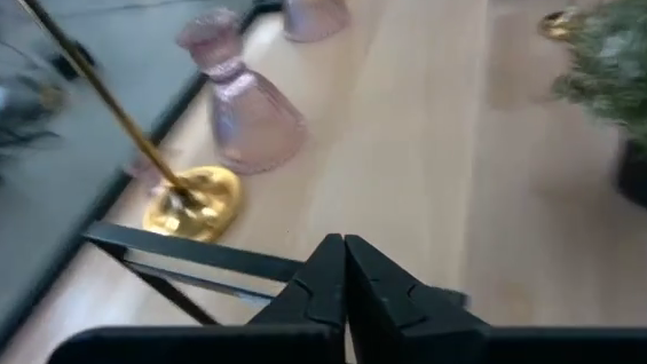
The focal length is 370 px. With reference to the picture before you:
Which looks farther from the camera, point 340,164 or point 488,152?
point 488,152

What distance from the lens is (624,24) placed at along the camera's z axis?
0.240 m

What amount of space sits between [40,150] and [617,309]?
3.017 meters

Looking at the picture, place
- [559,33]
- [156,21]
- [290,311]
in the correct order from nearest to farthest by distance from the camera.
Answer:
[290,311] → [559,33] → [156,21]

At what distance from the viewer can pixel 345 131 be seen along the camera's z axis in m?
0.260

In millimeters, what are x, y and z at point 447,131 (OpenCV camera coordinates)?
(78, -32, 239)

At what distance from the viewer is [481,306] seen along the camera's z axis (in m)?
0.306

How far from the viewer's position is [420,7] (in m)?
0.347

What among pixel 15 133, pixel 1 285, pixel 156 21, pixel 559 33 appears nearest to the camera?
pixel 559 33

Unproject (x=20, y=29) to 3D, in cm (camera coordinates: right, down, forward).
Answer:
(-291.6, -146.9, 343.1)

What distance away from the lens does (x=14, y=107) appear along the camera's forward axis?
9.496ft

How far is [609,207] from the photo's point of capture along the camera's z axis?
0.337 m

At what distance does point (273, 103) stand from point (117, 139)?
2.409m

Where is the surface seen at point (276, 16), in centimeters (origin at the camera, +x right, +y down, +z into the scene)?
(-9.6, -33.6, 75.1)

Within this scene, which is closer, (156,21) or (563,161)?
(563,161)

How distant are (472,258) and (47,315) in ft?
1.491

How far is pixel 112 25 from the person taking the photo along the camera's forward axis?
3.535 meters

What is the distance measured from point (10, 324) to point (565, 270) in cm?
55.5

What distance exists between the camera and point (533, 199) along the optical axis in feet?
1.177

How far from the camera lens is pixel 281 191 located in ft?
0.779

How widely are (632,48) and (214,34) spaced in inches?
9.77

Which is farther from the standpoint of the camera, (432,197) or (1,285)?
(1,285)

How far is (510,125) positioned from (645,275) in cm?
19.3
